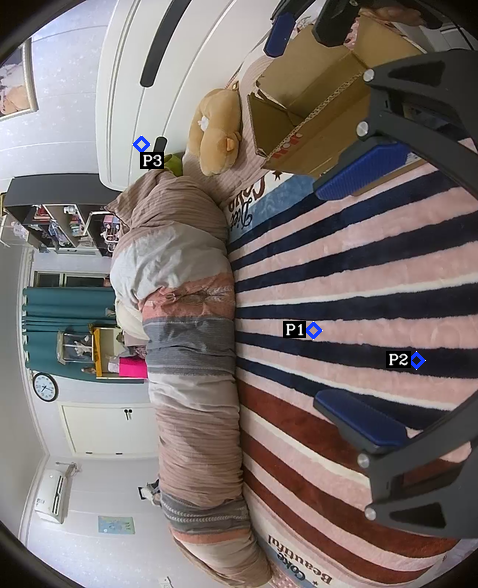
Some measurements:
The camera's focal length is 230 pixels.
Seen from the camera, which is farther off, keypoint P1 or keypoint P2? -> Keypoint P1 is further.
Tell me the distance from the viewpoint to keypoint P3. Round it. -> That's 0.83m.
